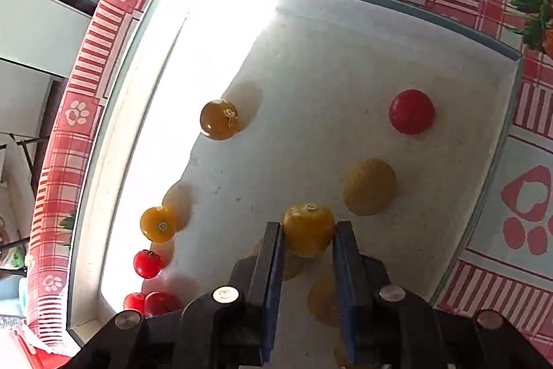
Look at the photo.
If the arm was aimed at the red tomato at column 412, row 108 but stopped at the yellow tomato at column 307, row 225, on which side of its target did it miss, right or left?
Left.
If sunlight bounced off a mirror at the red tomato at column 412, row 108 and landed on the yellow tomato at column 307, row 225, which way in the frame would the reflected light travel, left or right?
Left.
